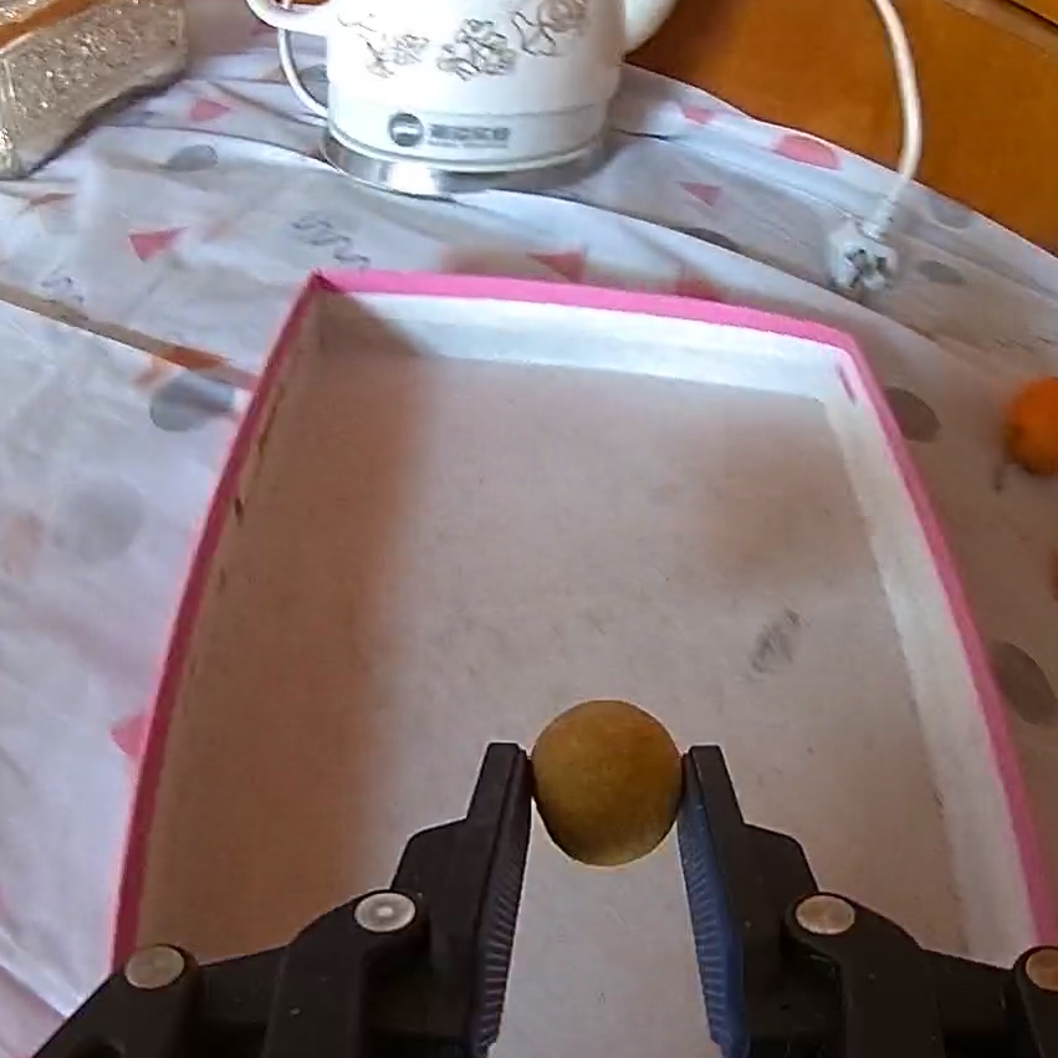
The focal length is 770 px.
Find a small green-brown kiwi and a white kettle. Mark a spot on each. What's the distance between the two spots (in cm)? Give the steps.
Small green-brown kiwi: at (607, 802), depth ≈ 10.3 cm
White kettle: at (470, 0), depth ≈ 25.1 cm
Gap in the image plane ≈ 27.4 cm
Depth gap = 25.1 - 10.3 = 14.8 cm
Straight-line distance = √(gap in the image plane² + depth gap²) = √(27.4² + 14.8²) = 31.1 cm
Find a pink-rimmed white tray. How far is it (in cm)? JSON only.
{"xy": [855, 448], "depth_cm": 24.7}
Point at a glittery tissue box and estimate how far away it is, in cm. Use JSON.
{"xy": [47, 69], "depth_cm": 27.7}
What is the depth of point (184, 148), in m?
0.32
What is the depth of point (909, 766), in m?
0.19
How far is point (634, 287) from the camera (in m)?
0.29
